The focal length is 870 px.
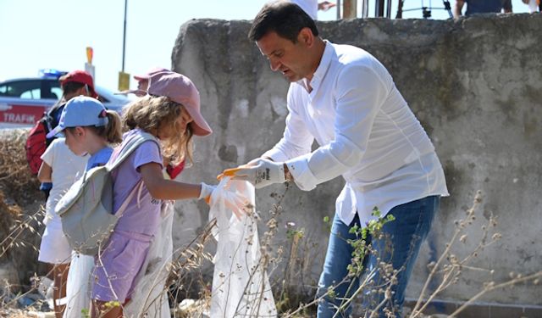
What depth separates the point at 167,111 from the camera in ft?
11.5

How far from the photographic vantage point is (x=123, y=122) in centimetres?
365

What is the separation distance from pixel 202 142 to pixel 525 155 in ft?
6.70

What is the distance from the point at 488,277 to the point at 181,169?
2.04m

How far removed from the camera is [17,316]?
434 centimetres

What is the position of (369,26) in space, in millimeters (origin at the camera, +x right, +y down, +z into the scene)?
(624, -835, 5523)

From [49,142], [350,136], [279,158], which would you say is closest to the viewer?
[350,136]

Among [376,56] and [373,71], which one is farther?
[376,56]

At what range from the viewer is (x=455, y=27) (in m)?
5.44

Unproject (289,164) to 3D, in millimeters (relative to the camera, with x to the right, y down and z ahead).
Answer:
(62, 20, 2998)

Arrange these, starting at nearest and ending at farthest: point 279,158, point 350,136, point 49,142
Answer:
point 350,136 < point 279,158 < point 49,142

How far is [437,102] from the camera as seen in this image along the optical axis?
5449mm

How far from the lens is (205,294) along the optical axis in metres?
3.75

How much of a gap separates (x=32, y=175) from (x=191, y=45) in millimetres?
2360

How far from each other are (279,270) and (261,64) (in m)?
1.34

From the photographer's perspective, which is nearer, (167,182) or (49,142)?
(167,182)

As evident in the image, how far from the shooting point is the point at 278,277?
5.41 m

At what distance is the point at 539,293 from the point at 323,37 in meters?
2.06

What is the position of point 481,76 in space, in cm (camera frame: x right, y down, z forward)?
(130, -51, 539)

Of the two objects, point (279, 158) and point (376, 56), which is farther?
point (376, 56)

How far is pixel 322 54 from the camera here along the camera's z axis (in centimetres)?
324

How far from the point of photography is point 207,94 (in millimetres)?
5723

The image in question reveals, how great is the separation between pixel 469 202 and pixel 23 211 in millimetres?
3662
